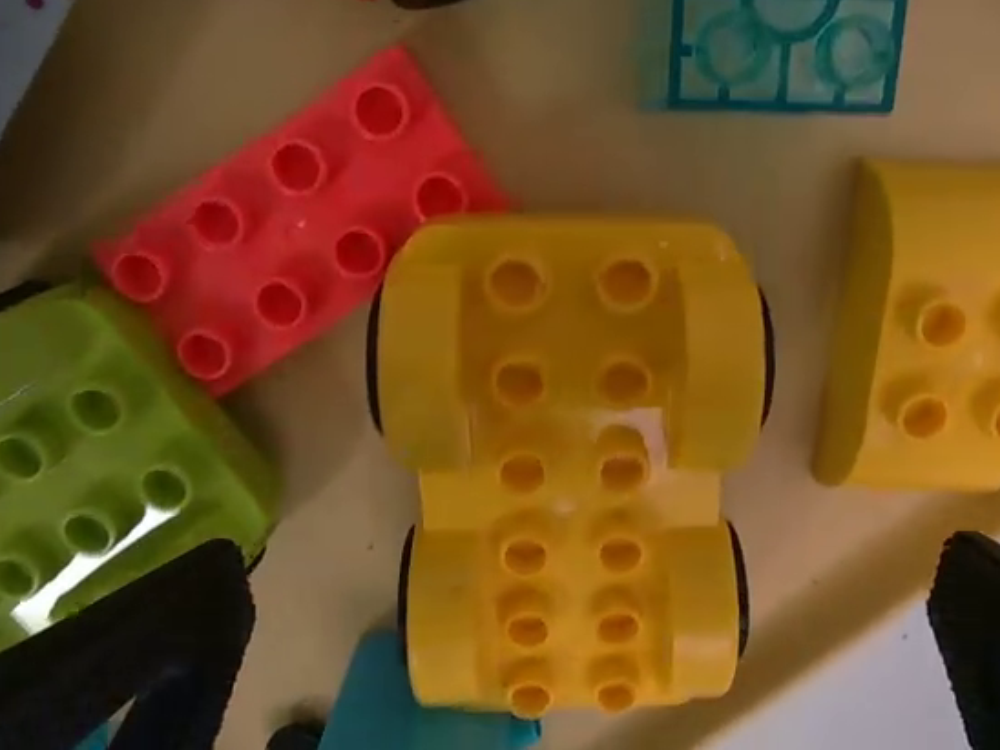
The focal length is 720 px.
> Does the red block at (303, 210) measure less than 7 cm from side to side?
Yes.
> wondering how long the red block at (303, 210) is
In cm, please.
6.0 cm.
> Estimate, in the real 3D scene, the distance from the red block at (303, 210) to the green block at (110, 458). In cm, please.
5.1 cm.
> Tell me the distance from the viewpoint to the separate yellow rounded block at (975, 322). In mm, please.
117 mm.
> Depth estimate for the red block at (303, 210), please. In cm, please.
11.8 cm.
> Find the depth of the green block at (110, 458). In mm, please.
115 mm.
